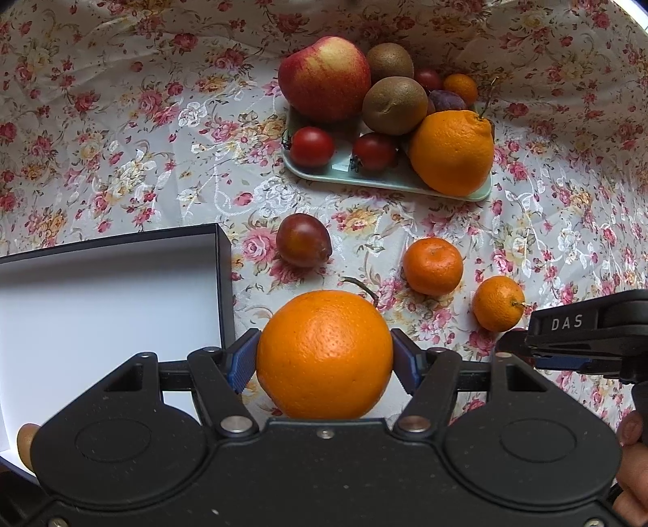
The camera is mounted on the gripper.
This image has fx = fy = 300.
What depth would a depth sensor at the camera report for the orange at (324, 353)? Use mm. The camera sees the orange at (324, 353) at a depth of 109 mm.
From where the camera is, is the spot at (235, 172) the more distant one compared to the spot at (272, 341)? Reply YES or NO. YES.
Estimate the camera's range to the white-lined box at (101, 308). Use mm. The distance between the camera and the white-lined box at (101, 308) comes out to 190 mm.
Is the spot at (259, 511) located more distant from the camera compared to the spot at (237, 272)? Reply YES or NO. NO.
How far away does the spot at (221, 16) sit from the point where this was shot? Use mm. Relative to the camera, the spot at (221, 16) sits at a depth of 205 mm.
